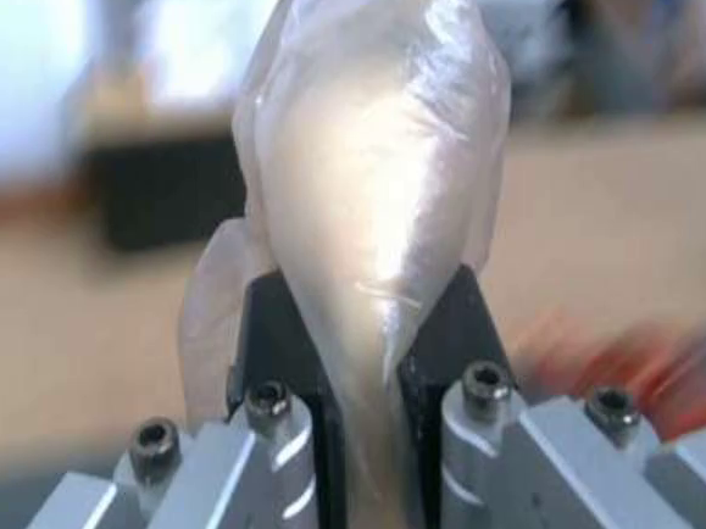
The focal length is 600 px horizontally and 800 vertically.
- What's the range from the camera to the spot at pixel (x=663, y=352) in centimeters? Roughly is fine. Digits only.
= 34
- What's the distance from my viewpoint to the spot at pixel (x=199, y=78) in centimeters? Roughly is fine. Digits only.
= 40
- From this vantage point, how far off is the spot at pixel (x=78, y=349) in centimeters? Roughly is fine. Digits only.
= 32
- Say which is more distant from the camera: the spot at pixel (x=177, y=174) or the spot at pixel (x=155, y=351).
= spot at pixel (x=177, y=174)
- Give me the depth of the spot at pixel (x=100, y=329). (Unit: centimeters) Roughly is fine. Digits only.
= 33
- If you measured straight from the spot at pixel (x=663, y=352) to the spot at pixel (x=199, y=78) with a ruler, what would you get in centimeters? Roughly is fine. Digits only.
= 31
